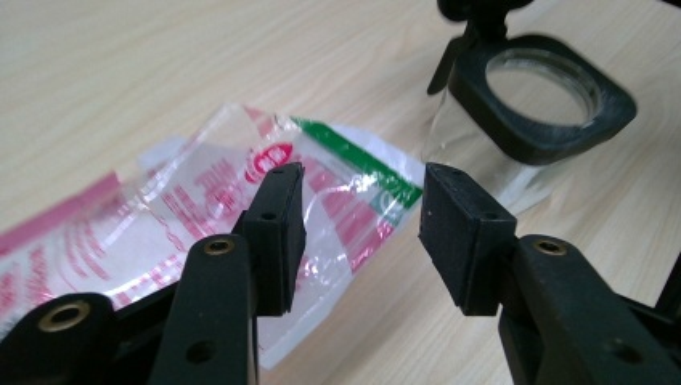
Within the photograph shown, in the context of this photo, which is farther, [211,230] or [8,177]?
[8,177]

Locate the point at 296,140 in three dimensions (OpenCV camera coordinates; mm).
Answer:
(-24, -28, 187)

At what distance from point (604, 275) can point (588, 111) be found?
4.10 inches

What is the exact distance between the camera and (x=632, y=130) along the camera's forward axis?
0.904ft

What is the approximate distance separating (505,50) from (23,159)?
0.312 m

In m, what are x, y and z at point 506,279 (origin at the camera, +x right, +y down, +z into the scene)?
(0.037, 0.019, 0.076)

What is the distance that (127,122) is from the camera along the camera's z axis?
0.256 meters

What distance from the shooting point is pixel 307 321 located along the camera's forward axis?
5.74 inches

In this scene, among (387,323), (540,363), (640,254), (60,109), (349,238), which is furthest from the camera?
(60,109)

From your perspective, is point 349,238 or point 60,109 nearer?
point 349,238

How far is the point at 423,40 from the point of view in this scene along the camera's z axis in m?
0.326

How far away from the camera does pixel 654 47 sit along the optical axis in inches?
13.30

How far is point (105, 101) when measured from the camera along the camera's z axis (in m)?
0.266

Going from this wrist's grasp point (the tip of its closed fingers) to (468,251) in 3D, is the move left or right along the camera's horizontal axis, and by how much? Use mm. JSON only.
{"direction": "right", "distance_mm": 19}

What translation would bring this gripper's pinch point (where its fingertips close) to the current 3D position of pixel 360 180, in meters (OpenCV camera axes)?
(0.000, -0.008, 0.054)

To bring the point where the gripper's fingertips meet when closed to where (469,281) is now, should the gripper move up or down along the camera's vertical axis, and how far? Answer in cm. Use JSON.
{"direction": "down", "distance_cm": 1.9}

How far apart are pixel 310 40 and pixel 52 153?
220 mm

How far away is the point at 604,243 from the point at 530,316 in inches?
7.92

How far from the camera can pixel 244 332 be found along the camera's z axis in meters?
0.053

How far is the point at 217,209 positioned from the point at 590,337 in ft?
0.517

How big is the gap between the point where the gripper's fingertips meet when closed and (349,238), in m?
0.049

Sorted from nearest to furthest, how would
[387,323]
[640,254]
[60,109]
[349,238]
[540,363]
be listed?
1. [540,363]
2. [349,238]
3. [387,323]
4. [640,254]
5. [60,109]

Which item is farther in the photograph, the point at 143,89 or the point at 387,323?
the point at 143,89

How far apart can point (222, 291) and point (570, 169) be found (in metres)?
0.270

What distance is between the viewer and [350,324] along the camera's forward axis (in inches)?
7.37

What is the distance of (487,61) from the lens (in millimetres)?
182

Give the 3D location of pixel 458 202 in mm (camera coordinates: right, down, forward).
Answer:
(29, 3, 85)
